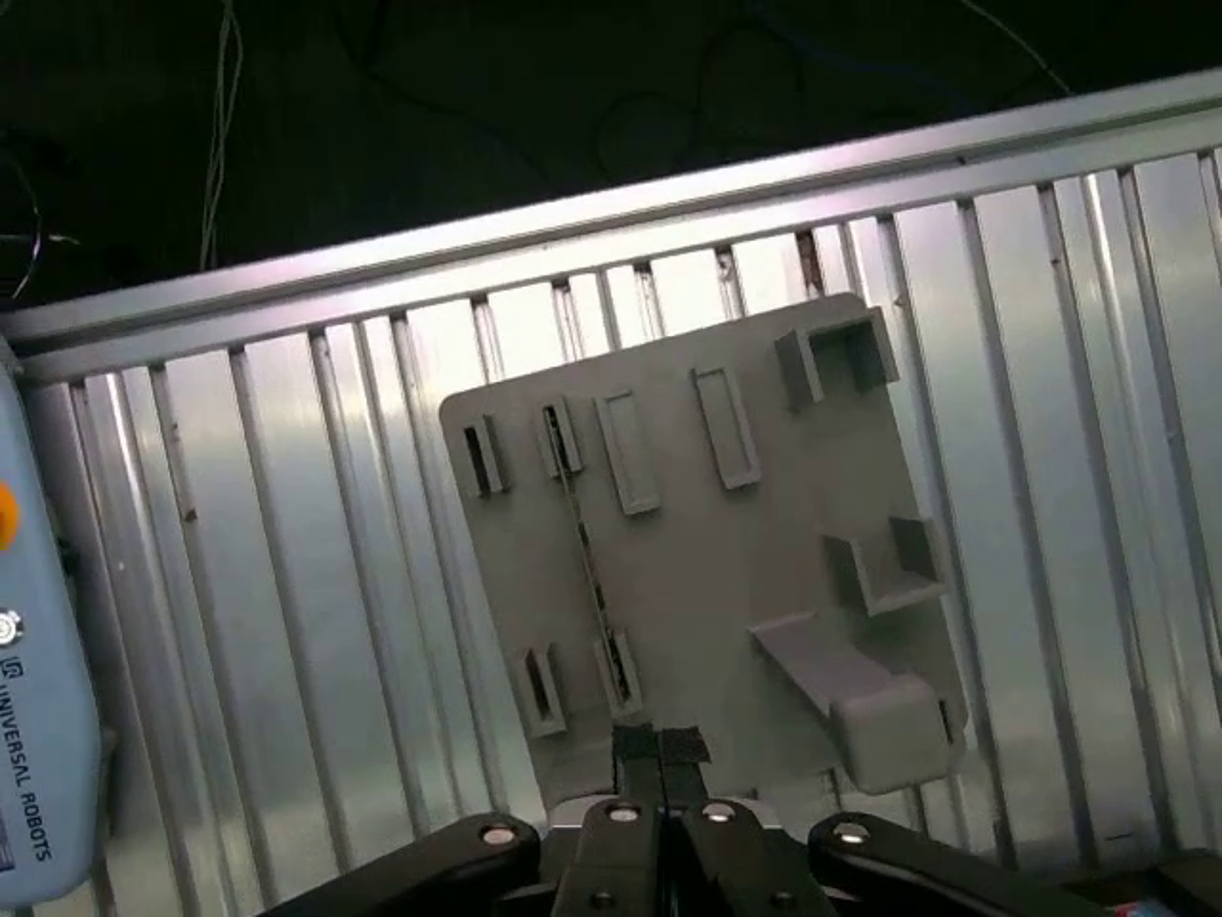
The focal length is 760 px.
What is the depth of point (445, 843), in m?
0.105
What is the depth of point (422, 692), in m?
0.365
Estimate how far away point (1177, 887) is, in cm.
33.3
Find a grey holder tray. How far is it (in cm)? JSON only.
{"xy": [766, 553], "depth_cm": 35.5}
